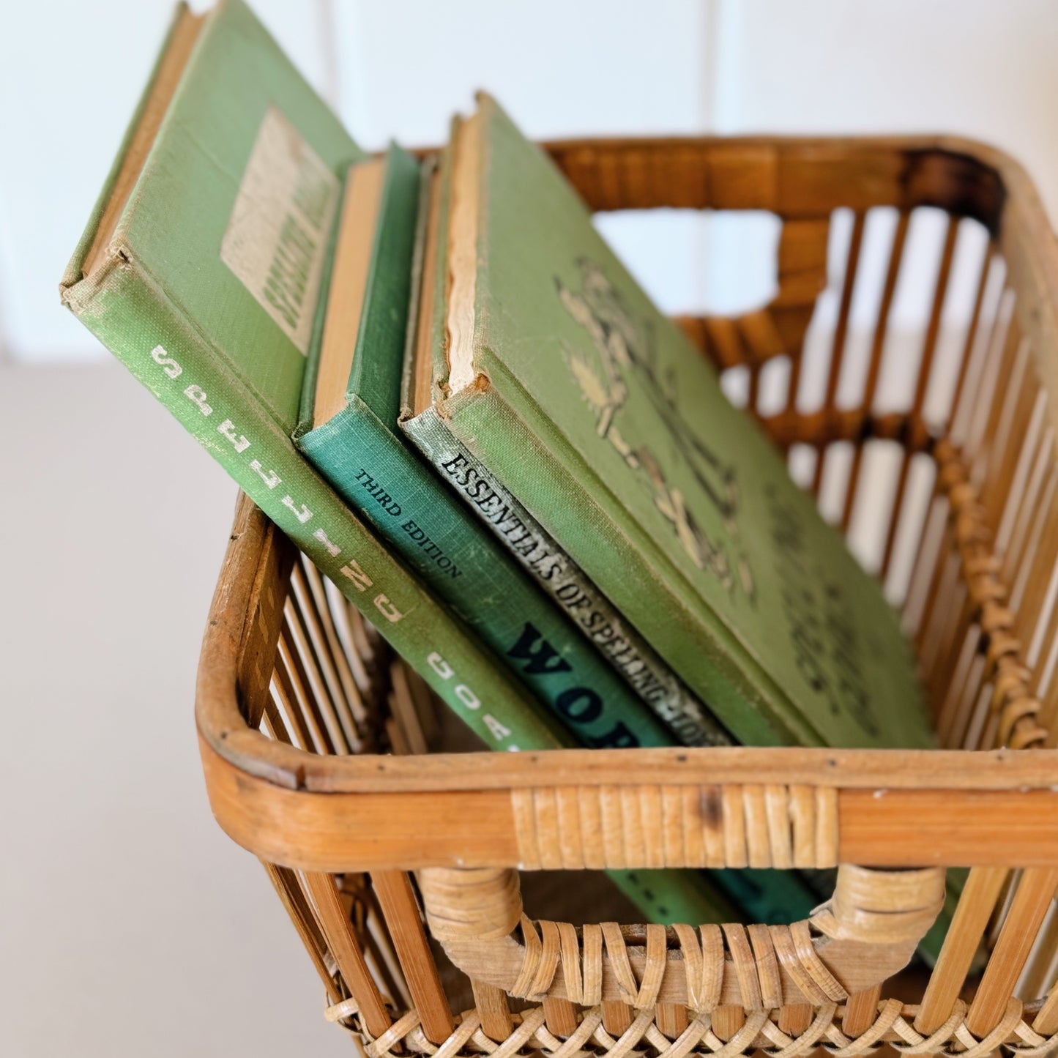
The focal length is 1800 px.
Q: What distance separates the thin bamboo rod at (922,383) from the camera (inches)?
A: Somewhere near 23.4 inches.
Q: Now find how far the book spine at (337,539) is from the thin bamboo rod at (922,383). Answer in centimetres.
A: About 28.5 centimetres, straight-line.
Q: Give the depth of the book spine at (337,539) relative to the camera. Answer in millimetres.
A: It's 372 millimetres away.
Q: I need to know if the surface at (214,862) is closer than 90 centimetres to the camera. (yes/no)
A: yes
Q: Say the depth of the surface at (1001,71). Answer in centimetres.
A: That's 75.3 centimetres.
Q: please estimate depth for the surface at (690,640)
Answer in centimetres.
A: That's 39.5 centimetres.
